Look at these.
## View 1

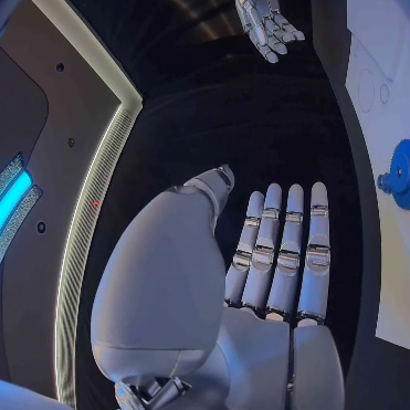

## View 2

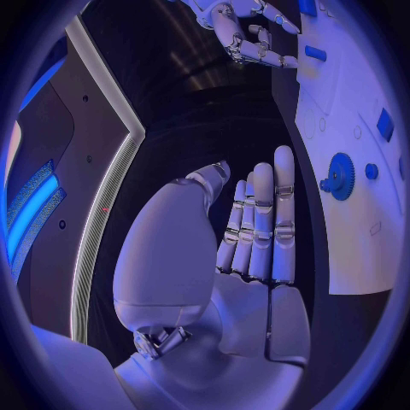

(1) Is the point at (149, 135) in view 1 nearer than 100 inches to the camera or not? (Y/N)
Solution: Y
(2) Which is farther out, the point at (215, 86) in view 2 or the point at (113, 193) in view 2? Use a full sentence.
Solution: When the point at (215, 86) in view 2 and the point at (113, 193) in view 2 are compared by camera distance, the farther is the point at (113, 193) in view 2.
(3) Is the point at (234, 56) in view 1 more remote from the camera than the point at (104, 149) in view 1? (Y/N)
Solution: N
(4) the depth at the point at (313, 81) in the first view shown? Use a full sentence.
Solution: In camera coordinates, the point at (313, 81) in the first view shown has a depth of 28.3 inches.
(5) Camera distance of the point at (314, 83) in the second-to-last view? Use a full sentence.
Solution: The z-distance from the camera to the point at (314, 83) in the second-to-last view is 28.0 inches.
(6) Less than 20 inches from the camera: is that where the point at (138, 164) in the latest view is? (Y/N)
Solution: N
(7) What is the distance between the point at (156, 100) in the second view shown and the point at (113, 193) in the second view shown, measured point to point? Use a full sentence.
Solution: From the point at (156, 100) in the second view shown to the point at (113, 193) in the second view shown it is 39.9 inches.
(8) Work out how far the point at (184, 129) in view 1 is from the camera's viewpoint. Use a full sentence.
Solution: As far as I can tell, the point at (184, 129) in view 1 is 41.3 inches from the camera.
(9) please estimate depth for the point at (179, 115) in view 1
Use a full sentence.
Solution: Relative to the camera, the point at (179, 115) in view 1 sits at a depth of 44.5 inches.
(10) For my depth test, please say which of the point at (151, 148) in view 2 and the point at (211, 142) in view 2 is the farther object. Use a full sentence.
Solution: Of the two, the point at (151, 148) in view 2 and the point at (211, 142) in view 2, the farther is the point at (151, 148) in view 2.
